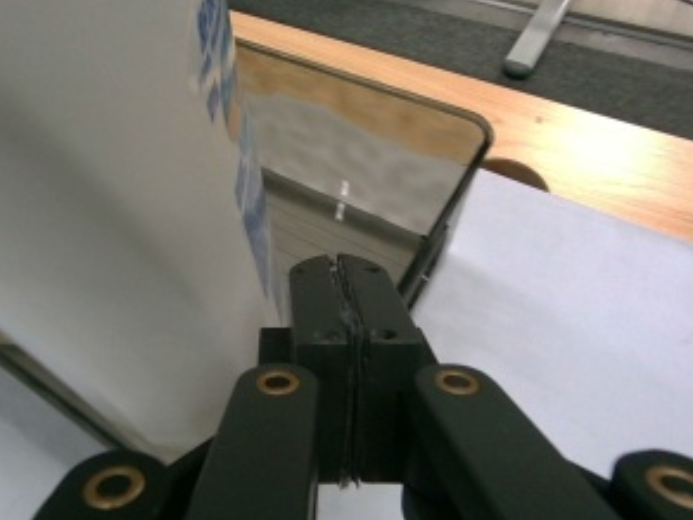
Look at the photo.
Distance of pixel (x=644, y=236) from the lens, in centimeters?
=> roughly 25.4 centimeters
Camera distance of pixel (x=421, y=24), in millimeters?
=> roughly 1418 millimeters
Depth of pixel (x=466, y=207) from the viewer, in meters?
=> roughly 0.261 meters
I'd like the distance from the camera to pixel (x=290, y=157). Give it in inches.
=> roughly 10.0 inches
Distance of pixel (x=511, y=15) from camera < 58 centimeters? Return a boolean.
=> false
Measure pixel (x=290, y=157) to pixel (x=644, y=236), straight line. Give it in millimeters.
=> roughly 169 millimeters
